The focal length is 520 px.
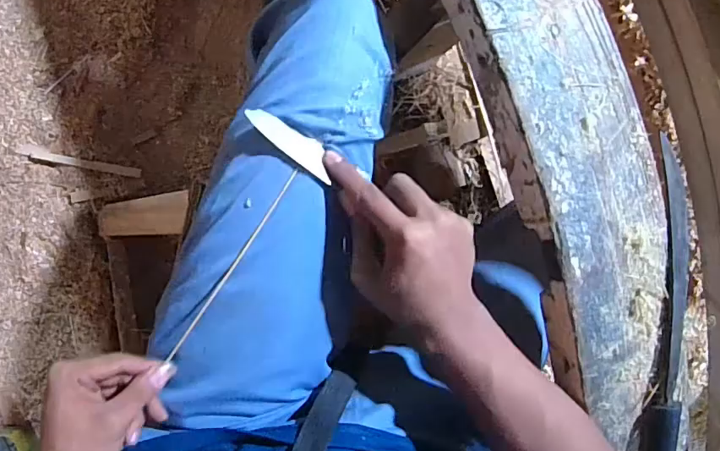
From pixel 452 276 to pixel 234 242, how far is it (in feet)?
0.55

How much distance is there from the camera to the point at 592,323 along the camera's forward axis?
39.5 cm

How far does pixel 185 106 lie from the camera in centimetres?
88.4

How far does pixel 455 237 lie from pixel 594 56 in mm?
193

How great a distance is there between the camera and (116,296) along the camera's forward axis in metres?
0.75

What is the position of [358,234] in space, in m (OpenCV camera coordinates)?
(-0.001, 0.006, 0.392)

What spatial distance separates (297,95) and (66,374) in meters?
0.28

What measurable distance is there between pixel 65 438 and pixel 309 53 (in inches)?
13.86

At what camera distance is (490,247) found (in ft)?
2.84

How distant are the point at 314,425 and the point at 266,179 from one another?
19.4 centimetres

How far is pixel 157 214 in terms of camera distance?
0.68 metres

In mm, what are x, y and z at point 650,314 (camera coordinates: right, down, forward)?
(262, 82, 405)

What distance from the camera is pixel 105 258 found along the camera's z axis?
77.0 centimetres

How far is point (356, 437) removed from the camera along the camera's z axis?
390mm

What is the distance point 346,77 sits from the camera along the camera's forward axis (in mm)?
398

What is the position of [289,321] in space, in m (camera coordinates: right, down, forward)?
(-0.053, 0.075, 0.397)

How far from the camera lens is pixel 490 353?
379mm

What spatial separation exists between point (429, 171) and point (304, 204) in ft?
1.45
